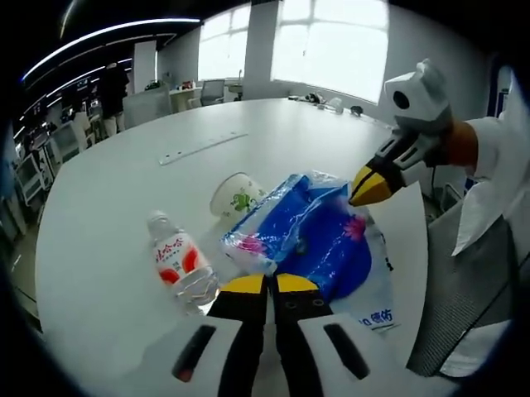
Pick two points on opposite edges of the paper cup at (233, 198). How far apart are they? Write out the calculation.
True size ≈ 6.5 cm
Opposite edges: (216, 216), (252, 180)
Size in the image = √((252 - 216)² + (216 - 180)²) = 51 px
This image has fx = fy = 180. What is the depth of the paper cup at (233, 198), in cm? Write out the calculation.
Distance = focal length × true size / size in the image = 180 × 6.5 / 51 = 22.9 cm
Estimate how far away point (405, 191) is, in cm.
36.9
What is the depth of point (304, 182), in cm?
19.1
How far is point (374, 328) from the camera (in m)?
0.111
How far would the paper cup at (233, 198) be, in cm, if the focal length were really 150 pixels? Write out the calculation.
Distance = focal length × true size / size in the image = 150 × 6.5 / 51 = 19.1 cm
